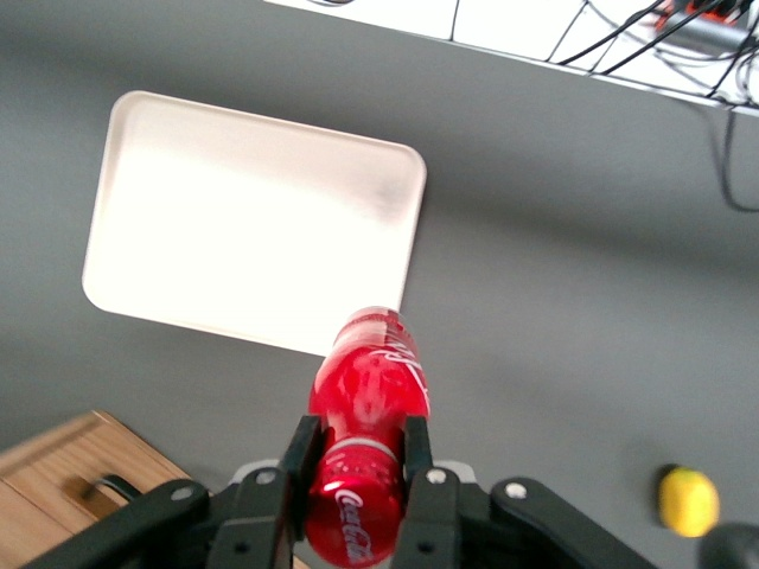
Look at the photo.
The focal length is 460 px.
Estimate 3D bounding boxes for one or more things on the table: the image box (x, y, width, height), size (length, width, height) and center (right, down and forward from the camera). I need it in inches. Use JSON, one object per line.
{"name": "yellow ball", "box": [658, 467, 62, 70], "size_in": [2.8, 2.0, 1.8], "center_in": [14.5, 10.1, 21.3]}

